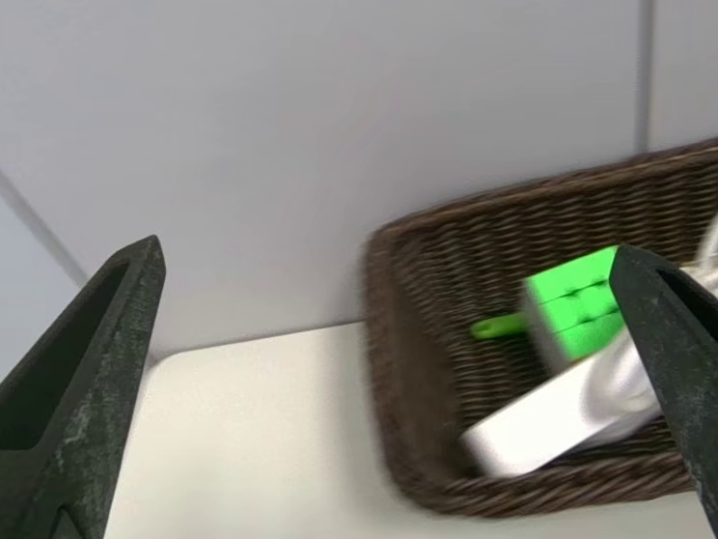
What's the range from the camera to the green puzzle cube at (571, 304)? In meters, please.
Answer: Maybe 0.36 m.
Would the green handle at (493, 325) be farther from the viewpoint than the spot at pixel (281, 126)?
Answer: yes
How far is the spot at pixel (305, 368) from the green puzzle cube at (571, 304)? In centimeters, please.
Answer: Best guess: 21 cm.
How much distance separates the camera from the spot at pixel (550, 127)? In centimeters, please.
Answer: About 37 cm from the camera.
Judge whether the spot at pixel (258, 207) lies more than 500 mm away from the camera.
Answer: no
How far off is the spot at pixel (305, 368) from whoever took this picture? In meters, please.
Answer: Roughly 0.48 m from the viewpoint.
